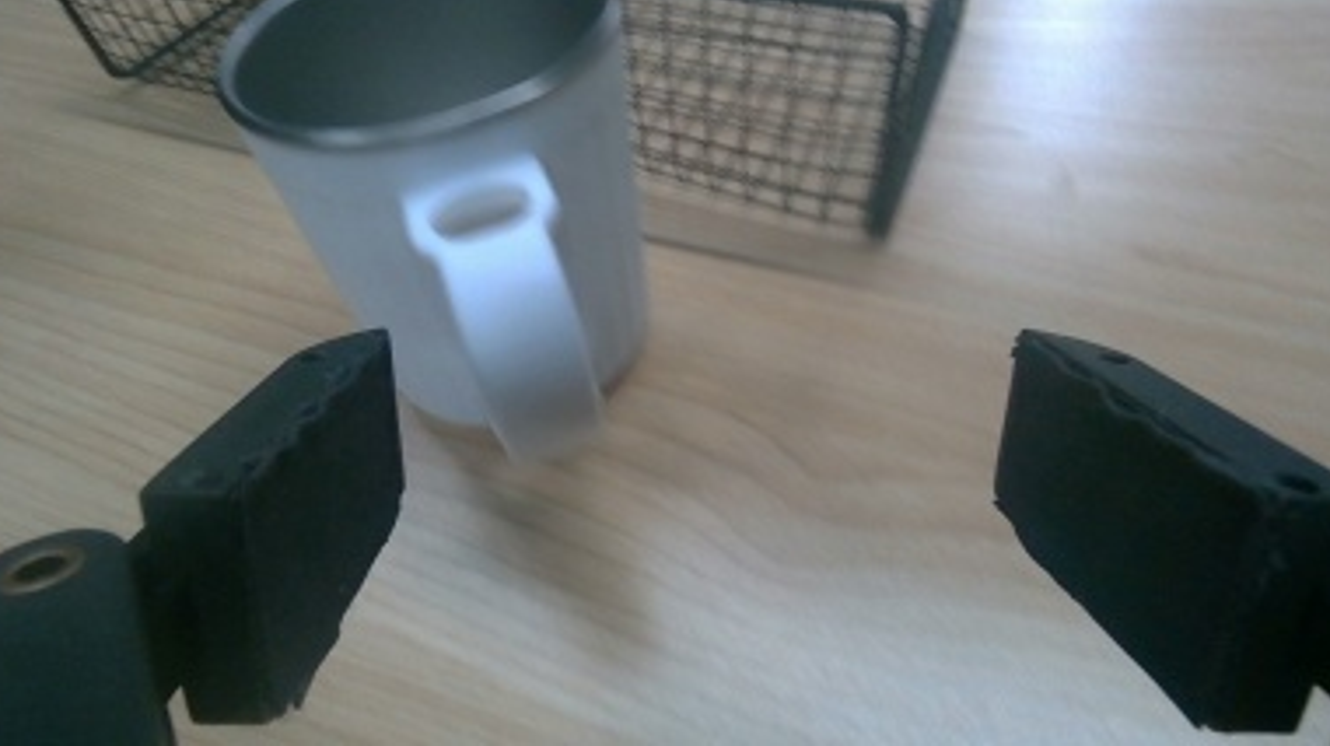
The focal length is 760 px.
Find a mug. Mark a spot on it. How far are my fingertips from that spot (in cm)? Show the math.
Where the fingertips would meet: at (692, 369), depth ≈ 11.2 cm
Mug: at (425, 85), depth ≈ 21.4 cm
Forward = object depth - fingertip depth = 21.4 - 11.2 = 10.2 cm
Right of the fingertips ≈ -6.7 cm
Down from the fingertips ≈ -7.4 cm
Distance = sqrt(forward^2 + right^2 + down^2) = sqrt(10.2^2 + (-6.7)^2 + (-7.4)^2) = 14.3 cm
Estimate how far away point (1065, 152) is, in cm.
26.5
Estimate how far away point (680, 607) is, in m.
0.18
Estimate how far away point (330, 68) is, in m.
0.20
